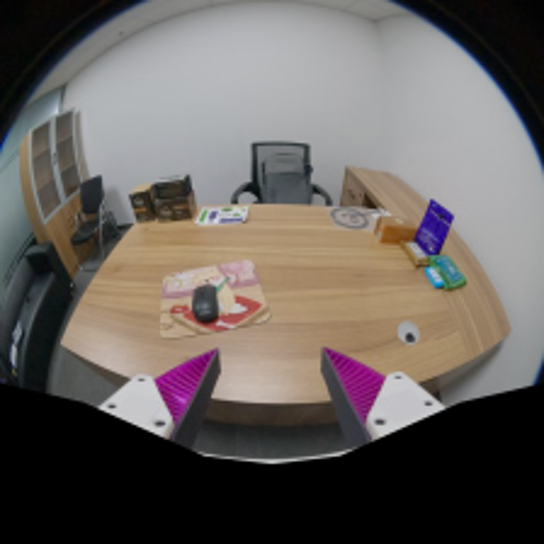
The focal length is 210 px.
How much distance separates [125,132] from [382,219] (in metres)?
2.315

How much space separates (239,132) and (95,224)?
5.579 ft

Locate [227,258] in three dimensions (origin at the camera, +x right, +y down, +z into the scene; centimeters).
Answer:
(-13.2, -3.6, 60.9)

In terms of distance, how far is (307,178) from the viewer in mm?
1321

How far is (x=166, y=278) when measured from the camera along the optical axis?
0.546m

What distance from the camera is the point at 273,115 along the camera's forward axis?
141.6 cm

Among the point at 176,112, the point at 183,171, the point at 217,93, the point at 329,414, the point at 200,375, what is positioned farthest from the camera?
the point at 183,171

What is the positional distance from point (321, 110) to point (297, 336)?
1.781 metres

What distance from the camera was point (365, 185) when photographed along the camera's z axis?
1.105 m

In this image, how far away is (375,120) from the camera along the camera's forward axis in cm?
134.6

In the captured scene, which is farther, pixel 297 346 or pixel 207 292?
pixel 207 292

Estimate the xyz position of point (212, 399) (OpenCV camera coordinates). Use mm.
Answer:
(-113, 242, 336)

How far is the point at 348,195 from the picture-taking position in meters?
1.416

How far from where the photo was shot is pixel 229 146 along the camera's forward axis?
1.613m

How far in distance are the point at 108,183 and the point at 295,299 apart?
8.235 feet

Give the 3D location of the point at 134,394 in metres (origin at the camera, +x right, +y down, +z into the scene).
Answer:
(-0.069, 0.062, 0.075)

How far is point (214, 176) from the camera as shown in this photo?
1.800 meters

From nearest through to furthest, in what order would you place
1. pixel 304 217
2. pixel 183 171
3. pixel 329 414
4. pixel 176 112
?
pixel 329 414
pixel 304 217
pixel 176 112
pixel 183 171

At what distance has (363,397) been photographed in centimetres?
8.7

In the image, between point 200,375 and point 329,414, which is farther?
point 329,414

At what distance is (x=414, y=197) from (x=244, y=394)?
1.374 metres

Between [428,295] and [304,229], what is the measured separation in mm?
471

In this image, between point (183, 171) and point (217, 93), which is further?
point (183, 171)
